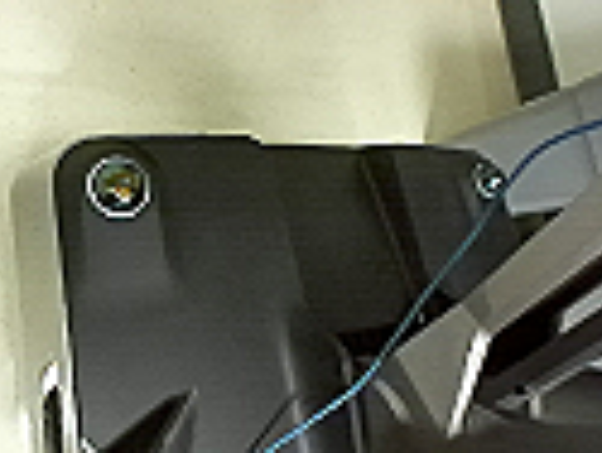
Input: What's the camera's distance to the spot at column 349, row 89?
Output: Roughly 100.3cm.
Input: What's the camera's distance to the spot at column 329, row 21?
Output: Roughly 99.9cm.
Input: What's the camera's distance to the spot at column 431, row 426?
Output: Roughly 33.9cm.
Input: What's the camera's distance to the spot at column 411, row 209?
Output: Roughly 58.9cm.
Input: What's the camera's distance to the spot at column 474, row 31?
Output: Roughly 133.4cm.
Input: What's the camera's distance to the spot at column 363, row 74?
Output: Roughly 103.8cm.
